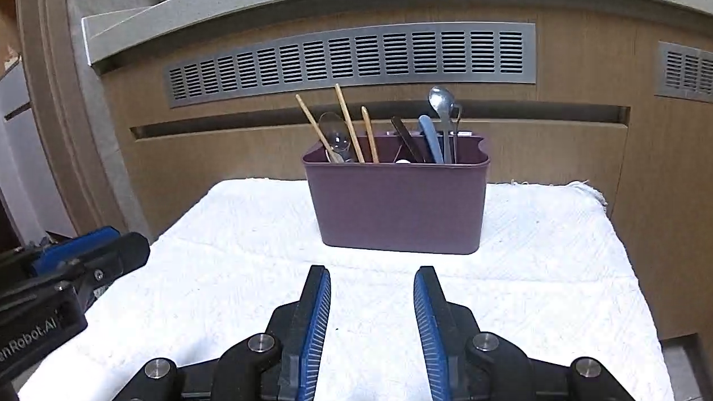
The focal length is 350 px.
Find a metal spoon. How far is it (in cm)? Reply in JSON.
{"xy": [440, 96], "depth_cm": 37.1}
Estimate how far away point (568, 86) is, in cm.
39.7
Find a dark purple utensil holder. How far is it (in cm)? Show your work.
Pixel: (389, 207)
Endpoints: (311, 193), (484, 195)
Apparent size = sqrt((484 - 311)^2 + (195 - 193)^2) = 173 px
Real size: about 17.6 cm
Depth = focal length * real size / apparent size = 350 * 17.6 / 173 = 35.6 cm
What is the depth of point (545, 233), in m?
0.36
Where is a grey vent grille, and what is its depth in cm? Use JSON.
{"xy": [440, 50], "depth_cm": 41.9}
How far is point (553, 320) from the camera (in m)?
0.25
